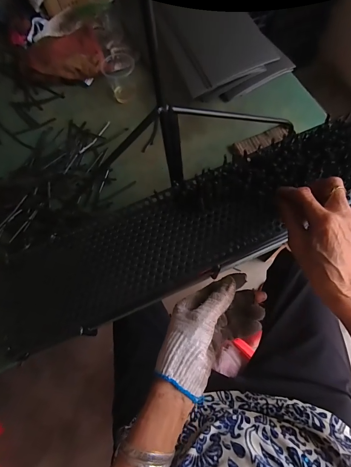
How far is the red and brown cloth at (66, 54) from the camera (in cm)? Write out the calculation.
Endpoints: (21, 72), (101, 47)
Real size: about 18.7 cm
Apparent size = sqrt((101 - 21)^2 + (72 - 47)^2) = 84 px
Focal length: about 270 px
Depth = focal length * real size / apparent size = 270 * 18.7 / 84 = 60.1 cm
